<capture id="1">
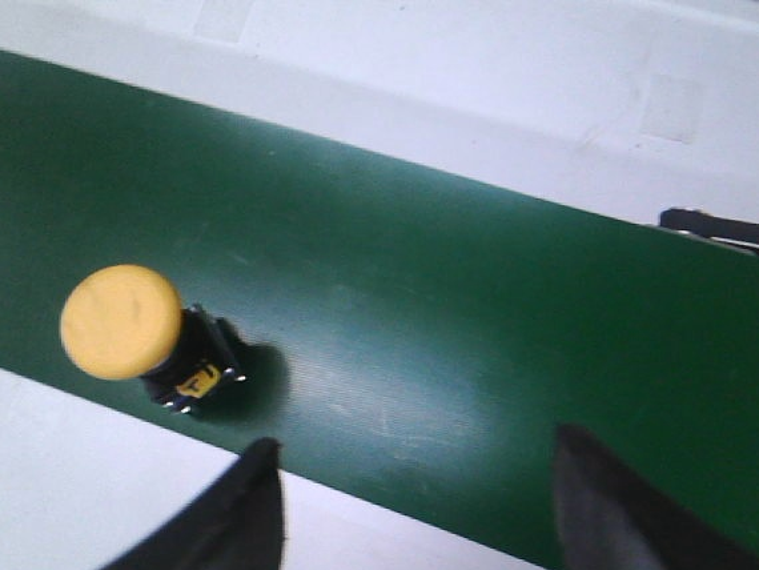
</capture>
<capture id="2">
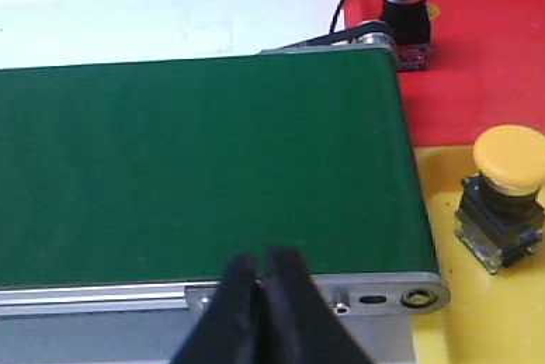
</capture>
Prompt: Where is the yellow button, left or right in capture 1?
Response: Left

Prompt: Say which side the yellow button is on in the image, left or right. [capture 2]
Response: Right

